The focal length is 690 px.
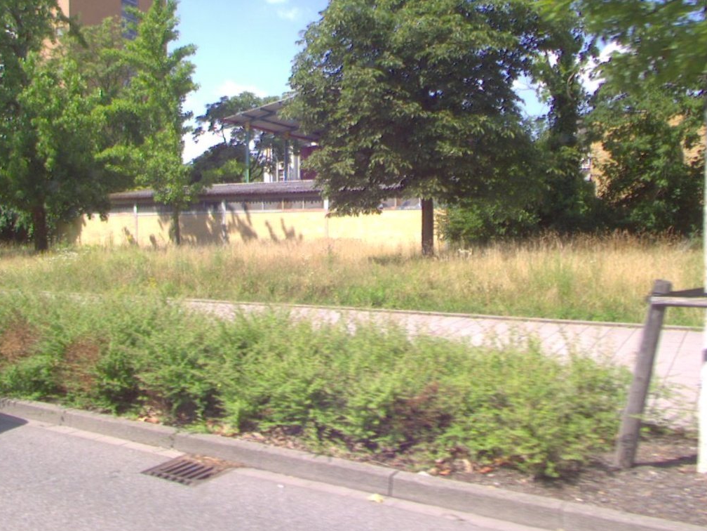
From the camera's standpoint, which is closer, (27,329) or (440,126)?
(27,329)

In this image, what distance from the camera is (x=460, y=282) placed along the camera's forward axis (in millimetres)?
13614

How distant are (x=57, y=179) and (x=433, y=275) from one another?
1629 cm

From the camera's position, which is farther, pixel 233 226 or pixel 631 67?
pixel 233 226

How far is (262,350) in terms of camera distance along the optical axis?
18.3ft

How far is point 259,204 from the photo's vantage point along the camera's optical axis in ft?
101

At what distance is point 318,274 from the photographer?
1313cm

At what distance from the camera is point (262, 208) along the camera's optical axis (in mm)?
30662

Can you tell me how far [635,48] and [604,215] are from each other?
1911 cm

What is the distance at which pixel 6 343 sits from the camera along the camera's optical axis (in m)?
6.52

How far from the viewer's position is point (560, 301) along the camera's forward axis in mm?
11121

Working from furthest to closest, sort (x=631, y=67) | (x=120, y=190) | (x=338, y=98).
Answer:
(x=120, y=190)
(x=338, y=98)
(x=631, y=67)

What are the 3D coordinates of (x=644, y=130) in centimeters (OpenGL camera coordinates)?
(881, 393, -2149)

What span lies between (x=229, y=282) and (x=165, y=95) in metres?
8.02

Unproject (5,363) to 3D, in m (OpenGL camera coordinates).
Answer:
(-3.29, -0.89, -6.32)

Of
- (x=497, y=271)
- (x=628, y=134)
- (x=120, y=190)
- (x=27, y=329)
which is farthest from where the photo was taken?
(x=120, y=190)

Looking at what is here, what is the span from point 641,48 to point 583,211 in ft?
63.5

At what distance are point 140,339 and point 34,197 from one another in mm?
20049

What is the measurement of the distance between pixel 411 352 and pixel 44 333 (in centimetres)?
356

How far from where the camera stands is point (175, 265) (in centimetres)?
1601

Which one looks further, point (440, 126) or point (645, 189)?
point (645, 189)

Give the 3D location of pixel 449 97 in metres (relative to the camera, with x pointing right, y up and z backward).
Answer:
(2.26, 3.83, -16.37)

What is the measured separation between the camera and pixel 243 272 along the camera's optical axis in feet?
47.4
